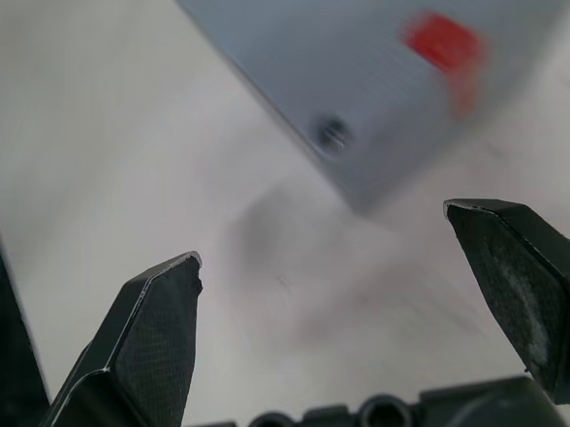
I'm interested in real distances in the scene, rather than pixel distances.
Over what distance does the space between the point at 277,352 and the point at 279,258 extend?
31 mm

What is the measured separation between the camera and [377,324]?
116mm

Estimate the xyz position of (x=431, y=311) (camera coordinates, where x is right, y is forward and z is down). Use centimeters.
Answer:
(4.4, 11.2, 2.9)

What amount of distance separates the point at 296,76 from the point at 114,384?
0.240ft

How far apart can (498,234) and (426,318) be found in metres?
0.044

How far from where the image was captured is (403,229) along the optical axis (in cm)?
12.1

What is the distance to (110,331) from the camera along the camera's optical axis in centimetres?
6.6

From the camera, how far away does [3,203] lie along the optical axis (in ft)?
0.557

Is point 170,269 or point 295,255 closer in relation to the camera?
point 170,269

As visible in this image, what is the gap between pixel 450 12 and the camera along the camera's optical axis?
80mm

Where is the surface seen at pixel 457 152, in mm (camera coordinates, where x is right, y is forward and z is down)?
(56, 120, -20)

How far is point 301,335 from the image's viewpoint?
0.398ft

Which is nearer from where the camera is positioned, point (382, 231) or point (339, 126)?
point (339, 126)

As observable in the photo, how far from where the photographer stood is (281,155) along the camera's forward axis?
0.468ft

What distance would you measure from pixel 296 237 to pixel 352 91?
61 mm

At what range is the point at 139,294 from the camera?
0.075 m

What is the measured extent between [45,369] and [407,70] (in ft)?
0.515

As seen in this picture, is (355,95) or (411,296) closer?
(355,95)

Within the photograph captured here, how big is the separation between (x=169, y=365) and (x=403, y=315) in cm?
7.1

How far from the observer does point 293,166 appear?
0.460 ft

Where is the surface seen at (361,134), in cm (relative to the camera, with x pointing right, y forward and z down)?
(1.7, 8.6, -1.8)
